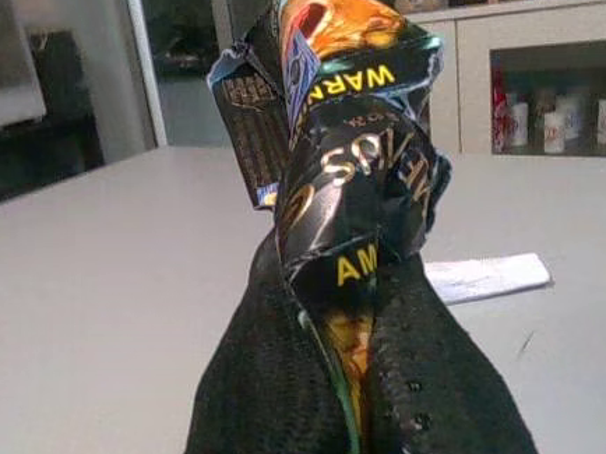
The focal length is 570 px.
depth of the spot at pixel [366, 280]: 6.6 centimetres
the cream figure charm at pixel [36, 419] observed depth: Not in the image
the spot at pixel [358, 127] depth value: 7.4 centimetres
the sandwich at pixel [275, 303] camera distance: Sandwich not found
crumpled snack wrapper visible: Yes
